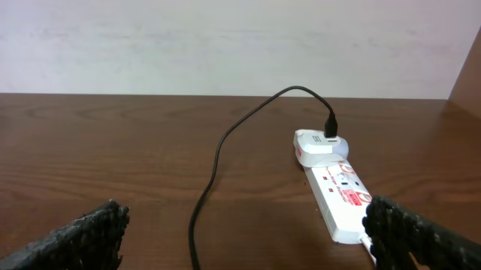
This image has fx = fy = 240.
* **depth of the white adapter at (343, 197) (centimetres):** 29.3
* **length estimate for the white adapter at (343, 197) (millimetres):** 155
